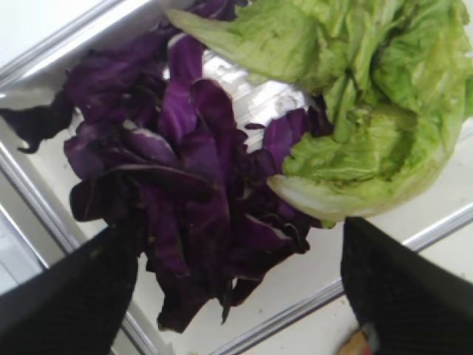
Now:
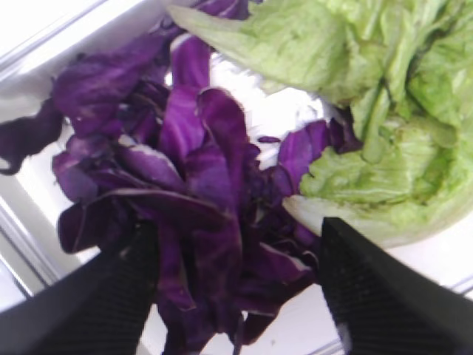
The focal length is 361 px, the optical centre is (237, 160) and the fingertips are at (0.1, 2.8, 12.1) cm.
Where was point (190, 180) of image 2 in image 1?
[184, 158]
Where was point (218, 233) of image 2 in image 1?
[208, 204]
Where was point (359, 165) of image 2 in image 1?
[334, 147]
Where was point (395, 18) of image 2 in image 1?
[358, 19]
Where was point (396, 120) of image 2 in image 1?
[365, 108]
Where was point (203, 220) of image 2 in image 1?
[195, 193]
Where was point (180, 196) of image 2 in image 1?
[175, 170]
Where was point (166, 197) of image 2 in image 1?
[163, 171]
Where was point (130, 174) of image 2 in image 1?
[132, 153]
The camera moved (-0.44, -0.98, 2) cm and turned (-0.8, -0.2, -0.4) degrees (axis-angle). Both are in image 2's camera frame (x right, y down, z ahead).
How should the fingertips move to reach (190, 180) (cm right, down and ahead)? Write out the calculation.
Same point in image 1: (184, 158)
Lens distortion: small
With the camera's turn undone = (184, 158) rotated by (0.8, 0.2, 0.4) degrees = (185, 153)
Shift in y = 153 - 180 = -27 px
Pixels from centre = 153 - 160 = -7 px
Depth = (focal length * move down - pixels from centre * move ahead) / shift = (361 * (-0.98) - (-7) * 2) / (-27) = (-353.78 - (-14)) / (-27) = -339.78 / (-27) = 12.6 cm
Right of the camera = (x - centre x) * depth / focal length = (190 - 237) * 12.6 / 361 = -1.6 cm
Down from the camera = (y - centre y) * depth / focal length = (180 - 160) * 12.6 / 361 = 0.7 cm
From the fingertips = (right, down, depth) - fingertips = (-1.6, 0.7, 12.6) - (0.1, 2.8, 12.1) = (-1.7, -2.1, 0.5) cm
Is that point where the fingertips would close? maybe
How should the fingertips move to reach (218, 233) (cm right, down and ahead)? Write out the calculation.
Same point in image 1: (208, 204)
Lens distortion: small
With the camera's turn undone = (208, 204) rotated by (0.8, 0.2, 0.4) degrees = (209, 199)
Shift in y = 199 - 233 = -34 px
Pixels from centre = 199 - 160 = 39 px
Depth = (focal length * move down - pixels from centre * move ahead) / shift = (361 * (-0.98) - 39 * 2) / (-34) = (-353.78 - 78) / (-34) = -431.78 / (-34) = 12.7 cm
Right of the camera = (x - centre x) * depth / focal length = (218 - 237) * 12.7 / 361 = -0.7 cm
Down from the camera = (y - centre y) * depth / focal length = (233 - 160) * 12.7 / 361 = 2.6 cm
From the fingertips = (right, down, depth) - fingertips = (-0.7, 2.6, 12.7) - (0.1, 2.8, 12.1) = (-0.8, -0.2, 0.6) cm
Is that point where the fingertips would close? maybe
